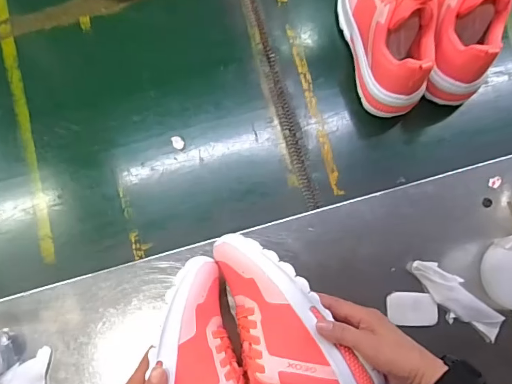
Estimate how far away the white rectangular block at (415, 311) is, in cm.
50.7
